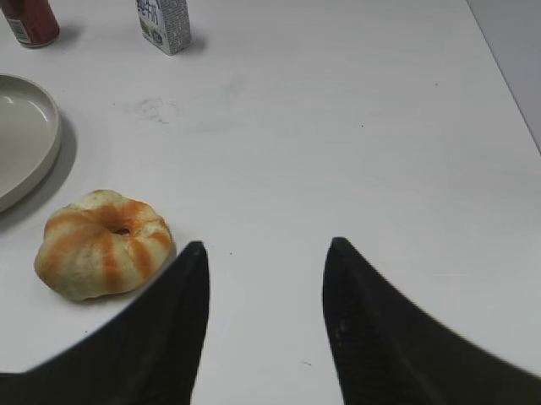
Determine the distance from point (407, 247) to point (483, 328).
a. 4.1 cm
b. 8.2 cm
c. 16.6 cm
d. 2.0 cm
b
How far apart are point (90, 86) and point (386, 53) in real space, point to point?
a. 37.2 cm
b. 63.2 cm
a
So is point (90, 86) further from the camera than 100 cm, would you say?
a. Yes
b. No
b
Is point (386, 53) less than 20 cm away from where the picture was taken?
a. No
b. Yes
a
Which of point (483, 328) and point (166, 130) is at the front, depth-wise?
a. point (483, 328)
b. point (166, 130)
a
